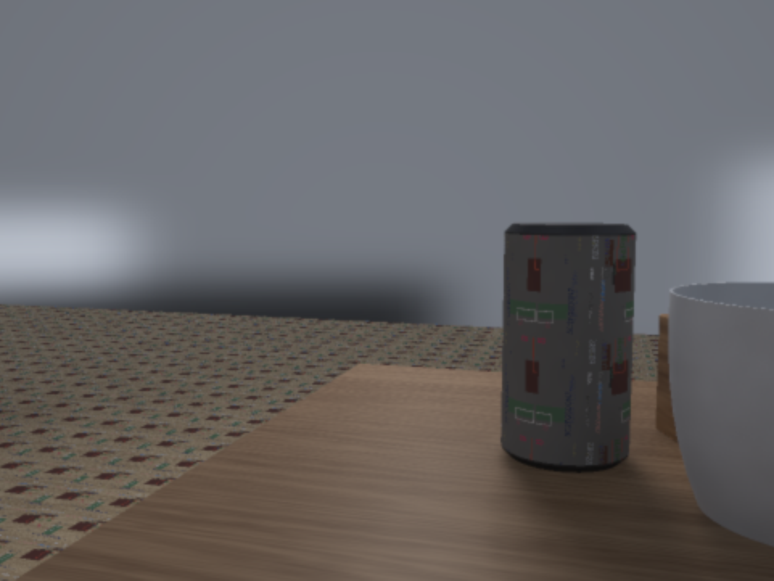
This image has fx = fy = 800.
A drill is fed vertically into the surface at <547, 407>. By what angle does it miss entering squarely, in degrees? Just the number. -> 90
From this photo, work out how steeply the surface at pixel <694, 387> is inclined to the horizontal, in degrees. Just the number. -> 86
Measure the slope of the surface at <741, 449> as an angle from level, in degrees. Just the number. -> 80
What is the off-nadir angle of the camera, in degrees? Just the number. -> 84
